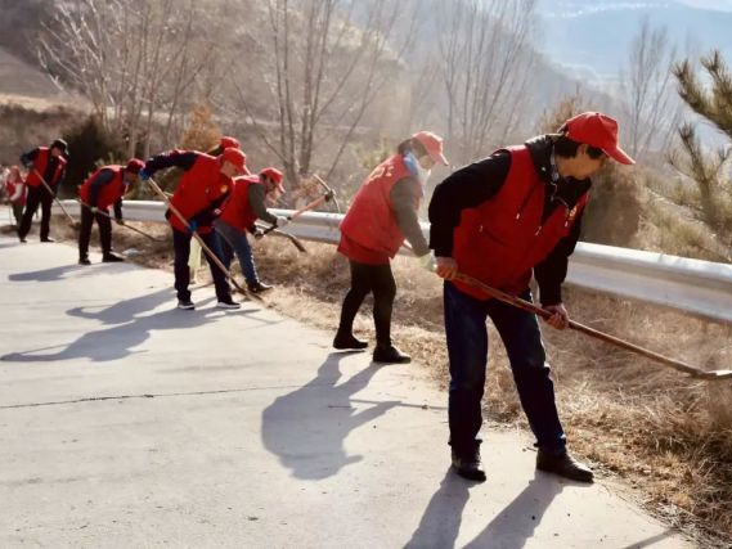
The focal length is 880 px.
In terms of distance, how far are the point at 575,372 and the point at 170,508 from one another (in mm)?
3109

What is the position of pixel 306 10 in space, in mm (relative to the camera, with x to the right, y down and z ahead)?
(-1323, -5896, 19772)

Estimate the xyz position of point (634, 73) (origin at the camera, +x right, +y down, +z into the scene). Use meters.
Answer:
(10.58, -7.90, 34.74)

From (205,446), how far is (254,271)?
4.80m

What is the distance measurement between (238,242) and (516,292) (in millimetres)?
5153

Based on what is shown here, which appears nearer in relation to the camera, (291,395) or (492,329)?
(291,395)

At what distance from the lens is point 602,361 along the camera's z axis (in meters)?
5.85

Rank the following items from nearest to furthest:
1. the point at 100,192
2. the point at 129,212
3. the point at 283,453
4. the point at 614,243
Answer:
1. the point at 283,453
2. the point at 614,243
3. the point at 100,192
4. the point at 129,212

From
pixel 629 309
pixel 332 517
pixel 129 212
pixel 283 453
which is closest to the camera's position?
pixel 332 517

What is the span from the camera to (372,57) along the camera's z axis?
76.4 ft

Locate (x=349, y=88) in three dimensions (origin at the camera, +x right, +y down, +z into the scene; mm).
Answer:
(-678, -7557, 35816)

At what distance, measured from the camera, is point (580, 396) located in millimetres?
5026

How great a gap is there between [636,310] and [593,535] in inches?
135

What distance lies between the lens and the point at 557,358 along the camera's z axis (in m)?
5.95

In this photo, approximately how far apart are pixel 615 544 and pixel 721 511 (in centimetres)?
58

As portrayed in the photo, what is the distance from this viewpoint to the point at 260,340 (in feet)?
22.2

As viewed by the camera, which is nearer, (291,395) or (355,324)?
(291,395)

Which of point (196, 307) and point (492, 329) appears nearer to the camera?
point (492, 329)

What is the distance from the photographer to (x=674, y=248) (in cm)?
683

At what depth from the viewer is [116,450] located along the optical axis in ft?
13.1

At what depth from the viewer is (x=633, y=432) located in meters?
4.42

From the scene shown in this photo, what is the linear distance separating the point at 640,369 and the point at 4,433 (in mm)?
3643

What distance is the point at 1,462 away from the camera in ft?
12.4
